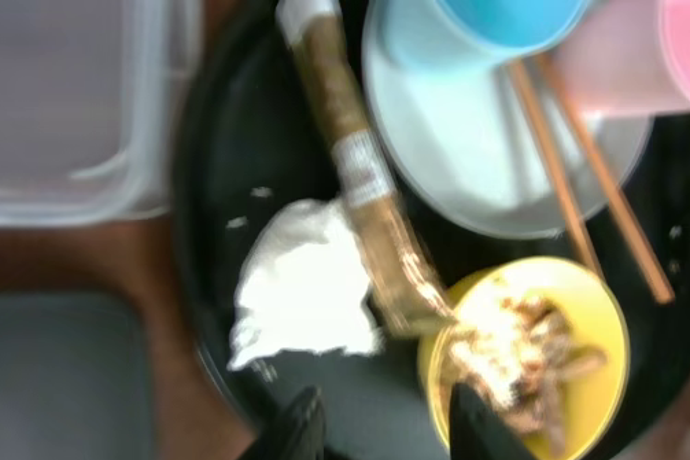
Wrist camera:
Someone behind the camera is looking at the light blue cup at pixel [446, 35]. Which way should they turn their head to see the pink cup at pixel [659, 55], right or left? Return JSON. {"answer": "right"}
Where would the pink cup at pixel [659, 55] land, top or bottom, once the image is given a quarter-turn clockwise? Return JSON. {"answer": "bottom"}
